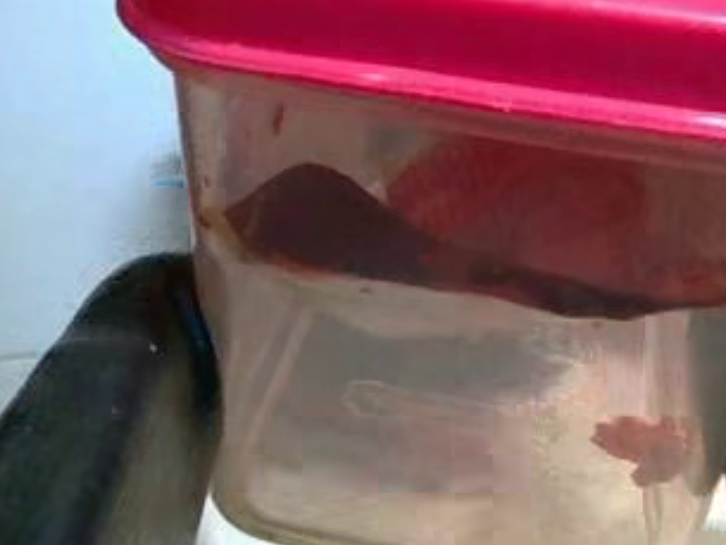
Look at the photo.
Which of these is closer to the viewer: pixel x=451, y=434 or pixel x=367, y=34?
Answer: pixel x=367, y=34
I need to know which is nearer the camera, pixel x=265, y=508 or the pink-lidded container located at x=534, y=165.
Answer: pink-lidded container located at x=534, y=165
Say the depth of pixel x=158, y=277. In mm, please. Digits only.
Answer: 92
